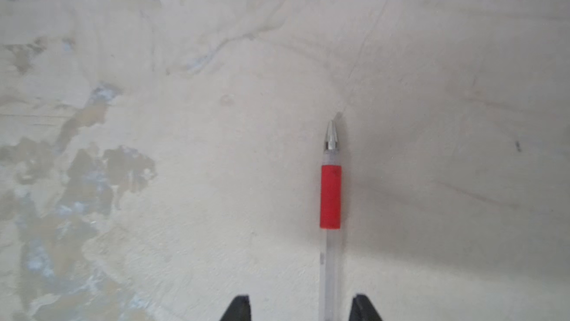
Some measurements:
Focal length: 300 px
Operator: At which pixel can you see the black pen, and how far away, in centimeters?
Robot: I don't see any black pen in this image.
